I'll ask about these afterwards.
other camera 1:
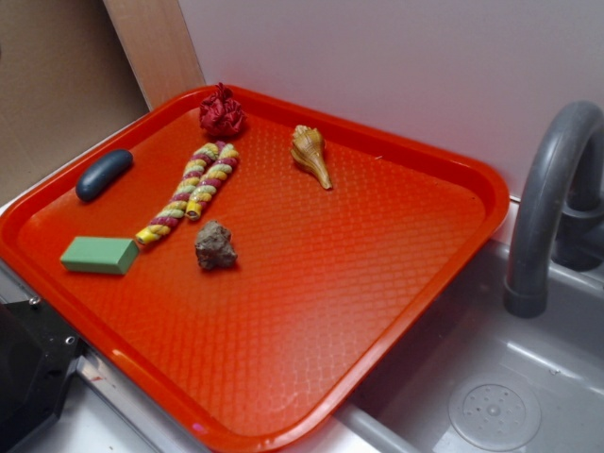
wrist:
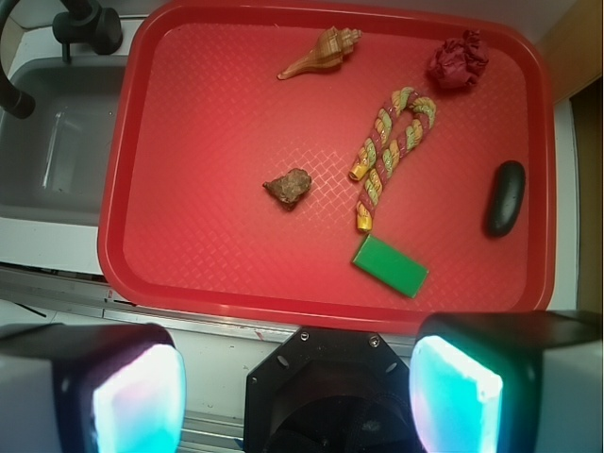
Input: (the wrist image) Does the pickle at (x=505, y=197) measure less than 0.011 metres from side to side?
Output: nope
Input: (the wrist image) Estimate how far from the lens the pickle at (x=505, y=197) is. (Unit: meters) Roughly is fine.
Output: about 0.26 metres
